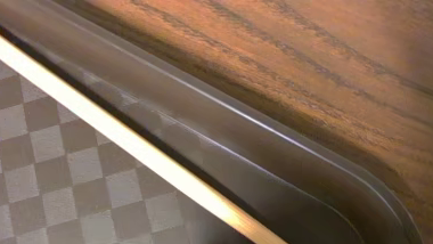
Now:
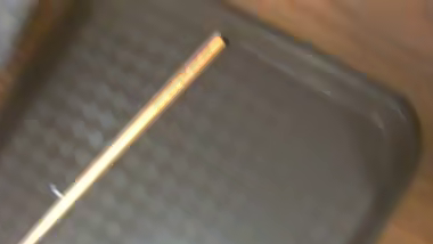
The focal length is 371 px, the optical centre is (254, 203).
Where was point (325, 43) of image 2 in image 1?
[239, 62]
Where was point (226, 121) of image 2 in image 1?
[41, 215]
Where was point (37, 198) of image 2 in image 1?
out of view
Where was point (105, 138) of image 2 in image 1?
out of view
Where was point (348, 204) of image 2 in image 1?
out of view
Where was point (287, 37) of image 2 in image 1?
[165, 48]
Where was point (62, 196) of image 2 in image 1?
out of view
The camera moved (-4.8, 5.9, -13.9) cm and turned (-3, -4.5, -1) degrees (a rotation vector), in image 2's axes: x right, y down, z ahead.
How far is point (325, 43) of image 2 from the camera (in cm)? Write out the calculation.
In image 1: (239, 62)
Lens distortion: small
Corrected for the turn = (239, 62) rotated by (3, 4.5, 1) degrees = (271, 39)
Parallax in x = 271 − 325 = -54 px
Pixels from centre = 271 − 254 = 17 px
Depth = (focal length × move right − pixels from centre × move ahead) ÷ parallax = (371 × (-4.8) − 17 × (-13.9)) ÷ (-54) = (-1780.8 − (-236.3)) ÷ (-54) = -1544.5 ÷ (-54) = 28.6 cm
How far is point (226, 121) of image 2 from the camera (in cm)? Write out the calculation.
In image 1: (41, 215)
Lens distortion: small
Corrected for the turn = (41, 215) rotated by (3, 4.5, 1) degrees = (78, 192)
Parallax in x = 78 − 226 = -148 px
Pixels from centre = 78 − 254 = -176 px
Depth = (focal length × move right − pixels from centre × move ahead) ÷ parallax = (371 × (-4.8) − (-176) × (-13.9)) ÷ (-148) = (-1780.8 − 2446.4) ÷ (-148) = -4227.2 ÷ (-148) = 28.6 cm
